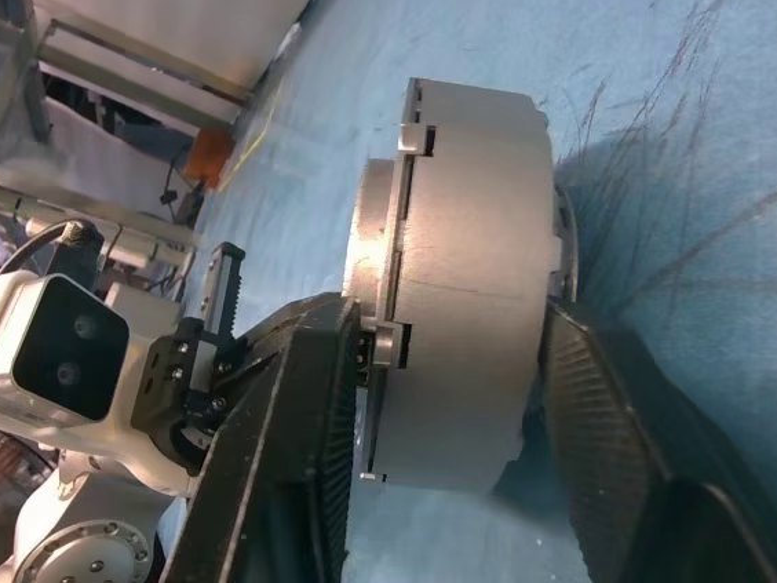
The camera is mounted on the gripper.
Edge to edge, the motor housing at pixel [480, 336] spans 1.5 inches.
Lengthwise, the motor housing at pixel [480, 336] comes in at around 3.3 inches.
